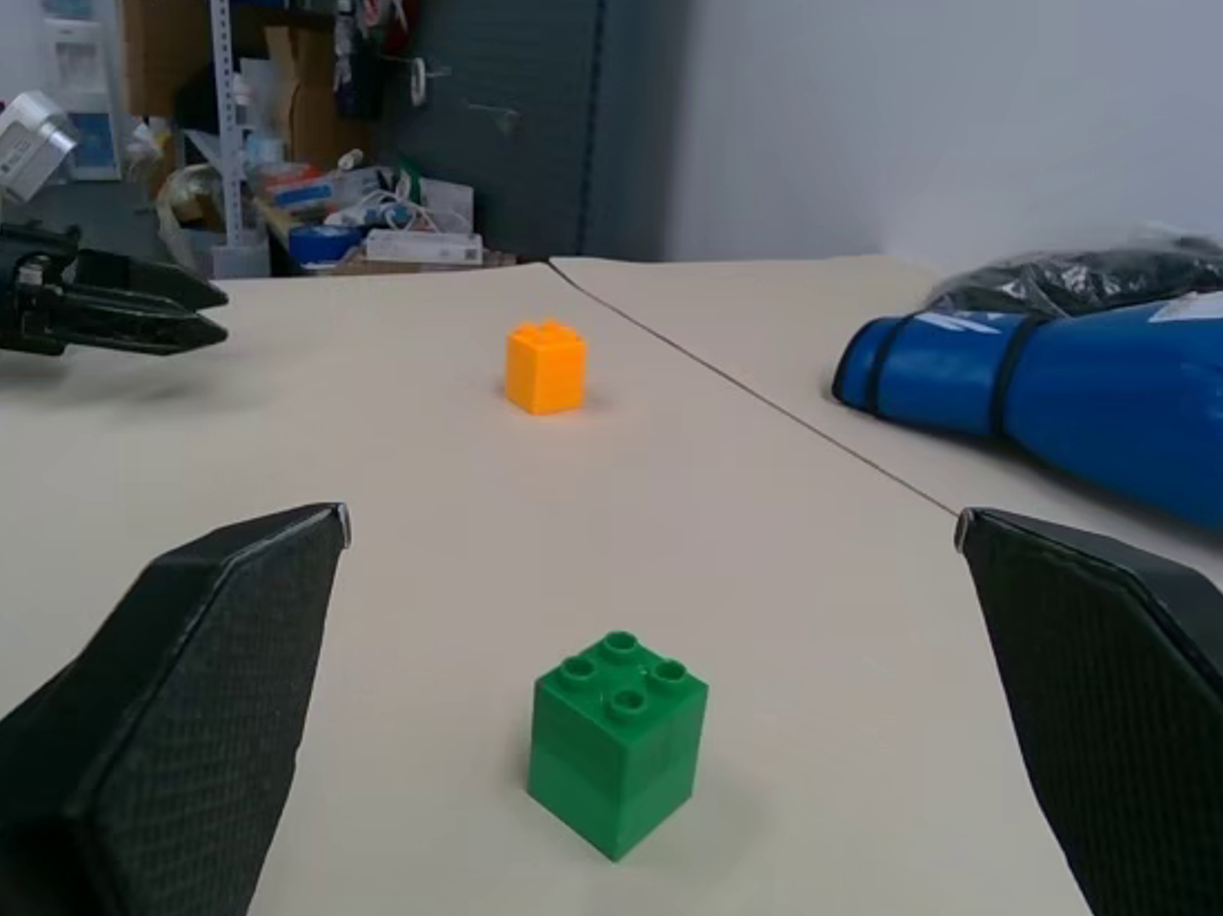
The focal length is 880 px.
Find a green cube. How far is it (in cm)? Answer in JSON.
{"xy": [617, 743], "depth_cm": 20.0}
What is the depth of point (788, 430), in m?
0.475
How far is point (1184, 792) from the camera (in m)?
0.064
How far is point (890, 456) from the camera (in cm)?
45.2
